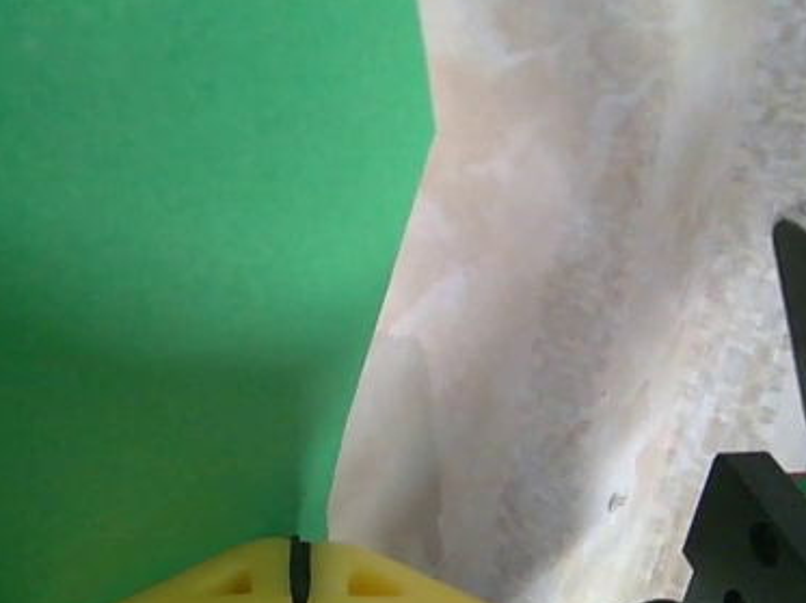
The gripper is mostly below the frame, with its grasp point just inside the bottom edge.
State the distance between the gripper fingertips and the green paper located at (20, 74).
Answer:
~63 millimetres
